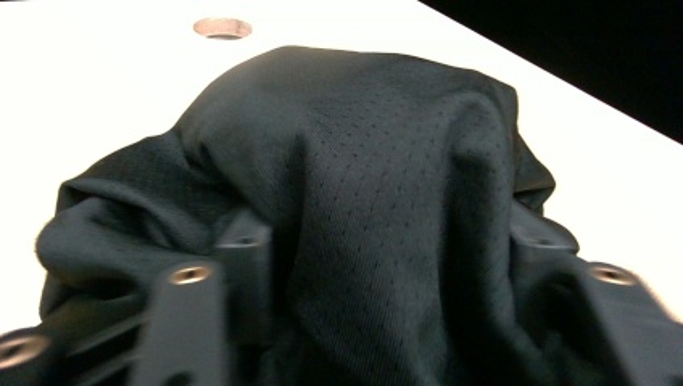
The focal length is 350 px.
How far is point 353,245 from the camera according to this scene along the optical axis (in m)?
0.074

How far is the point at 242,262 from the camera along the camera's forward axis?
7.3cm

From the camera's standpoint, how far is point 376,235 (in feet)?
0.244

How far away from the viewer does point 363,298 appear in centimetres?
7.3

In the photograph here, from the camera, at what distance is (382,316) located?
0.072 m

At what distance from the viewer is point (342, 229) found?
0.075 m

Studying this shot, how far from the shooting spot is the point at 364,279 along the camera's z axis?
0.073 m

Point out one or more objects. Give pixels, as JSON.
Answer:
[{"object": "cloth", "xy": [363, 145]}]
